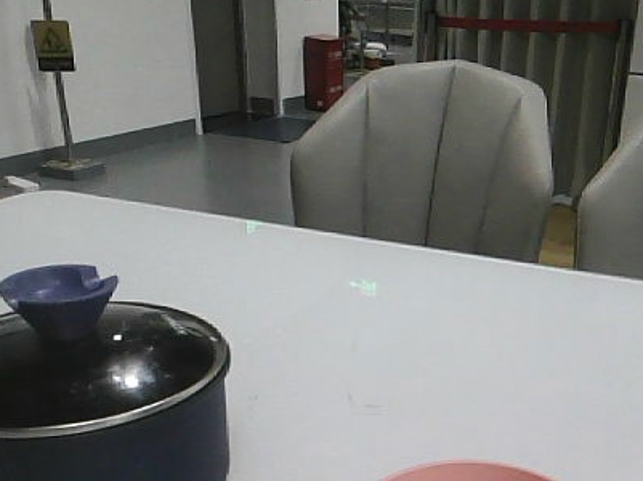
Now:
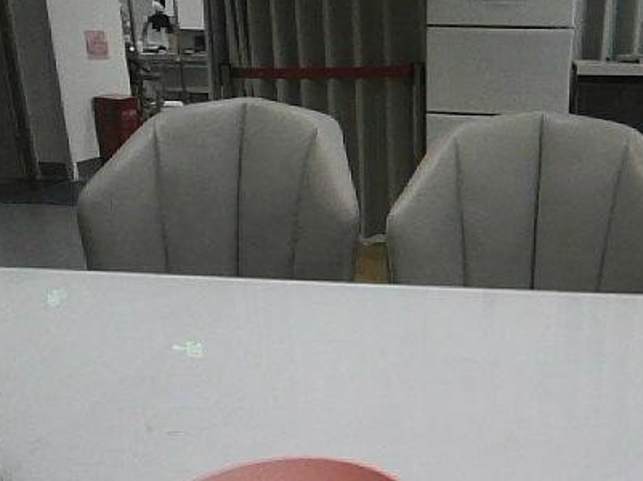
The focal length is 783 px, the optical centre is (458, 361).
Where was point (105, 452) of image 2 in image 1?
[310, 417]
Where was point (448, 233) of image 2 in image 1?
[641, 216]
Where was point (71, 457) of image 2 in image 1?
[281, 418]
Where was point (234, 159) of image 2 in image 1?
[438, 122]
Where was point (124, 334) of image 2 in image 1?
[328, 296]
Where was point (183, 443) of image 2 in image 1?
[378, 418]
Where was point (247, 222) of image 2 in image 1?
[442, 185]
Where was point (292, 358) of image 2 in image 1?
[480, 341]
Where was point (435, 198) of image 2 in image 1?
[633, 178]
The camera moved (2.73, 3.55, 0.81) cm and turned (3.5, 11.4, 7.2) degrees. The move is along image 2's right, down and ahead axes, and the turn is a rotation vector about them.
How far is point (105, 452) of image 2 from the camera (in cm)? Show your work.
Match in image 1: (310, 417)
Lens distortion: small
With the camera's turn undone = (310, 417) rotated by (-3.5, -11.4, -7.2) degrees = (151, 500)
Shift in y = 500 − 452 = 48 px
Pixels from centre = 500 − 361 = 139 px
Depth = (focal length × move down − pixels from centre × move ahead) ÷ shift = (783 × 3.55 − 139 × 0.81) ÷ 48 = (2779.65 − 112.59) ÷ 48 = 2667.06 ÷ 48 = 55.6 cm
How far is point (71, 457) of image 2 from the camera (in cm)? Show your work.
Match in image 1: (281, 418)
Lens distortion: small
With the camera's turn undone = (281, 418) rotated by (-3.5, -11.4, -7.2) degrees = (118, 506)
Shift in y = 506 − 457 = 49 px
Pixels from centre = 506 − 361 = 145 px
Depth = (focal length × move down − pixels from centre × move ahead) ÷ shift = (783 × 3.55 − 145 × 0.81) ÷ 49 = (2779.65 − 117.45) ÷ 49 = 2662.2 ÷ 49 = 54.3 cm
